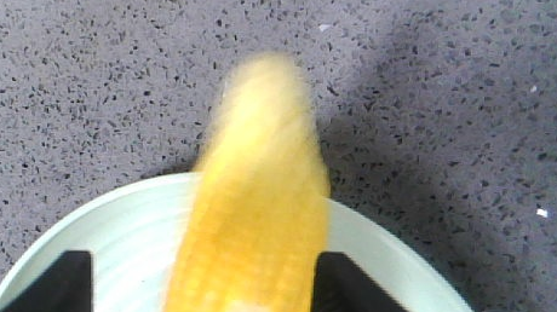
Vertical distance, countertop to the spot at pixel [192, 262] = 0.05 m
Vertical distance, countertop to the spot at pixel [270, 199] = 0.05 m
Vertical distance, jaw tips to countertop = 0.09 m
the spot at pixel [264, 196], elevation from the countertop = 0.05 m
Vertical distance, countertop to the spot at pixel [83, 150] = 0.00 m
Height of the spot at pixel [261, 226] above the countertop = 0.05 m
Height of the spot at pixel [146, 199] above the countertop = 0.02 m
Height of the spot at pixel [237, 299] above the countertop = 0.05 m
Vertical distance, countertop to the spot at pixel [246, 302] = 0.05 m
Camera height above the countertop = 0.21 m
